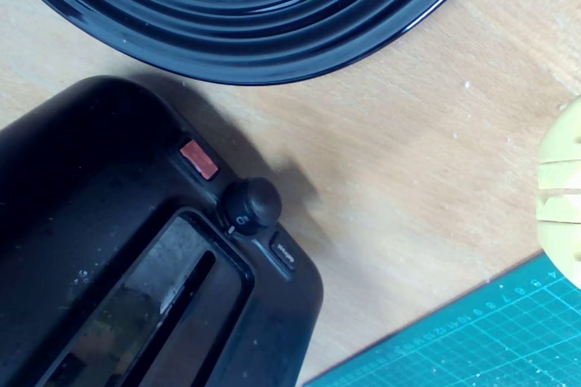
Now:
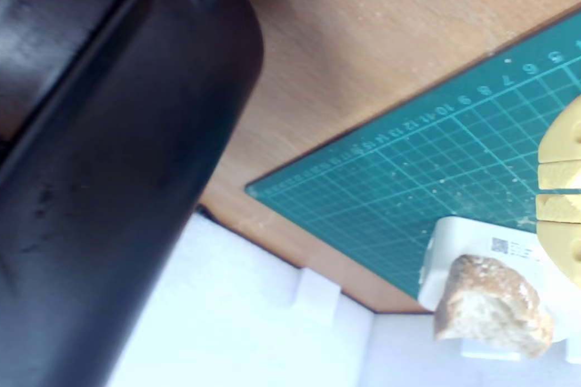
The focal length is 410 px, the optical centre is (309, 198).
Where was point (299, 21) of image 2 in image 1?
[345, 264]
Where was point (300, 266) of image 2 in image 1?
out of view
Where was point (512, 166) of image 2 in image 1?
[531, 360]
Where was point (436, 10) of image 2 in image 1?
[440, 257]
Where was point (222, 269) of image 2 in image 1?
out of view
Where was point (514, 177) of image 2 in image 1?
[538, 369]
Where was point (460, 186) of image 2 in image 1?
[495, 378]
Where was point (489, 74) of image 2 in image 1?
[491, 294]
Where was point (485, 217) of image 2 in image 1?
out of view
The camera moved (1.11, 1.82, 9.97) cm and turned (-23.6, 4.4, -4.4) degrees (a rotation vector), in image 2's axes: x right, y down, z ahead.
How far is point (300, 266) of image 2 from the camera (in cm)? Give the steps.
Match in image 1: out of view, so can't triangulate
Depth ≈ 63.9 cm
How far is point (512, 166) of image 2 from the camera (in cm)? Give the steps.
Match in image 1: (531, 360)
Lens distortion: small
Corrected for the turn = (531, 360) rotated by (23.6, -4.4, 4.4) degrees = (472, 194)
Parallax in x = 472 − 512 = -40 px
Pixels from centre = 472 − 309 = 163 px
Depth = (focal length × move right − pixels from centre × move ahead) ÷ parallax = (410 × 1.11 − 163 × 9.97) ÷ (-40) = (455.1 − 1625.11) ÷ (-40) = -1170.01 ÷ (-40) = 29.3 cm
